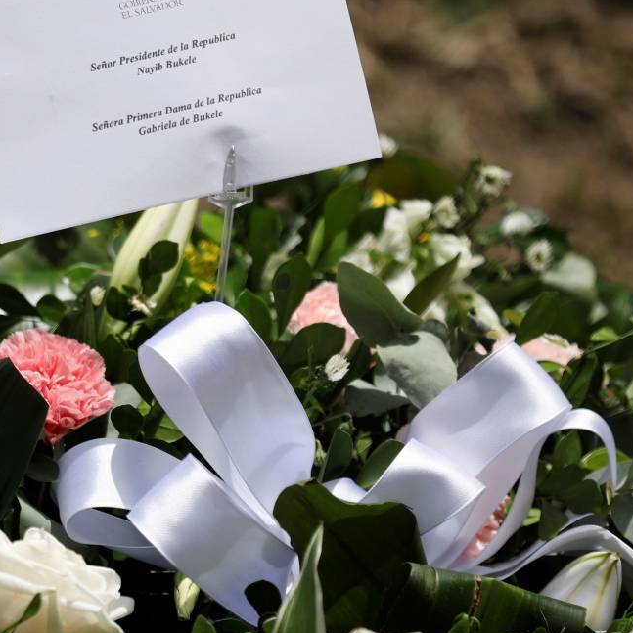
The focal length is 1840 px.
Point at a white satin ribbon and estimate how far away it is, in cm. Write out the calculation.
Position in the image: (283, 453)
Endpoints: (62, 467), (615, 458)
Span in pixels = sqrt((615 - 62)^2 + (467 - 458)^2) = 553 px
Physical span ≈ 23.2 cm
Depth = focal length * physical span / span in pixels = 1840 * 23.2 / 553 = 77.2 cm
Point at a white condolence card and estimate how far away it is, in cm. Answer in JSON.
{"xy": [158, 62], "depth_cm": 78.0}
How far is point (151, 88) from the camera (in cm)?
78.2
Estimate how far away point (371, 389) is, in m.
0.819
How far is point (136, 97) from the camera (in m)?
0.781
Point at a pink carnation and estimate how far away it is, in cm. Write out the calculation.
Position in the image: (59, 378)
Endpoints: (12, 334), (99, 415)
Span in pixels = sqrt((99 - 12)^2 + (415 - 334)^2) = 119 px
Physical span ≈ 5.1 cm
Depth = focal length * physical span / span in pixels = 1840 * 5.1 / 119 = 78.9 cm
